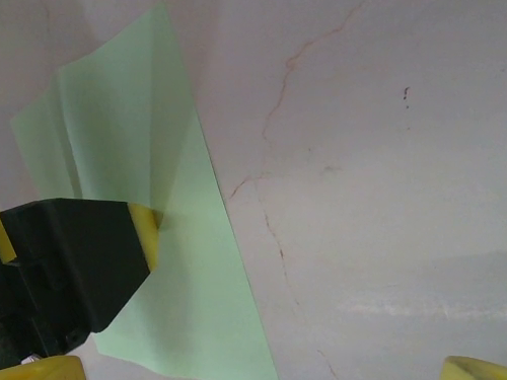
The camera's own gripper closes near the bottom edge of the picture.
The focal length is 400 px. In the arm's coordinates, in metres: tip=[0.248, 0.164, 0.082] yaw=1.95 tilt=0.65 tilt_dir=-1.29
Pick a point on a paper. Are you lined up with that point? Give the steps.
Paper: at (113, 133)
Spot straight below the gripper: (378, 266)
Gap right in the image: about -0.154 m
Gap up in the image: about 0.032 m
Image right, in the arm's axes = (cos(yaw), sin(yaw)) = (cos(1.95), sin(1.95)) = (-0.370, 0.929)
Image up, in the arm's axes = (-sin(yaw), cos(yaw)) = (-0.929, -0.370)
Move = gap right * image right + gap up * image up = -0.154 * (-0.370, 0.929) + 0.032 * (-0.929, -0.370) = (0.027, -0.155) m
Target = tip + move = (0.248, 0.164) + (0.027, -0.155) = (0.275, 0.009) m
Distance to move = sqrt(0.027^2 + (-0.155)^2) = 0.157 m
Lined up (within 0.02 m)? 0.157 >= 0.02, so no
